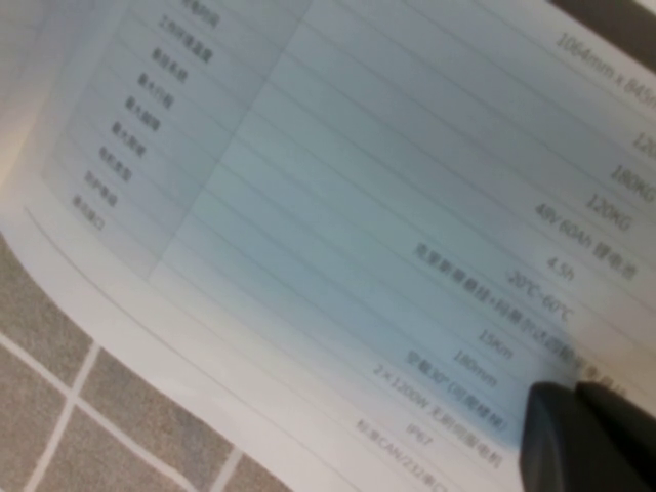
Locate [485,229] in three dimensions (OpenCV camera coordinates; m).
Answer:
(0.031, -0.006, 0.122)

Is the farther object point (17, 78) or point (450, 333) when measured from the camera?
point (17, 78)

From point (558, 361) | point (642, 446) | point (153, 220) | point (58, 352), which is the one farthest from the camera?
point (58, 352)

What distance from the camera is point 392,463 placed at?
0.136 meters

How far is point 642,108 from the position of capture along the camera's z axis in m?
0.112

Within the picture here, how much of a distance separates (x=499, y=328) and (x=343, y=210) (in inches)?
1.55

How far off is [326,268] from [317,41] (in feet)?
0.153

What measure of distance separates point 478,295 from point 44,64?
4.73 inches

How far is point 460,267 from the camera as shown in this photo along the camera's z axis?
0.408ft

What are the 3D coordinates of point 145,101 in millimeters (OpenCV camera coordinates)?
(-41, -36, 141)

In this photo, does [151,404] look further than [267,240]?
Yes

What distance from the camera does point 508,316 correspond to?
12.3cm

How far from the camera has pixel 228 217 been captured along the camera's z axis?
5.43 inches

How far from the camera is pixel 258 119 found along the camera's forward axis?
0.434 feet

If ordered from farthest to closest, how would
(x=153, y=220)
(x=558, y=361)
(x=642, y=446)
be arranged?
(x=153, y=220) → (x=558, y=361) → (x=642, y=446)

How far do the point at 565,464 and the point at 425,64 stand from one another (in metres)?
0.076

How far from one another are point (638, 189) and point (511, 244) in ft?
0.078

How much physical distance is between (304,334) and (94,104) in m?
0.074

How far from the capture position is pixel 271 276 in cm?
13.7

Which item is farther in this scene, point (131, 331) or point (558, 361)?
point (131, 331)

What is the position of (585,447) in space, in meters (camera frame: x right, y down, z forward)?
(0.037, 0.027, 0.090)

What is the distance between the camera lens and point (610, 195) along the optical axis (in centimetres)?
11.5

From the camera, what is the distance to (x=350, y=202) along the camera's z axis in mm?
129
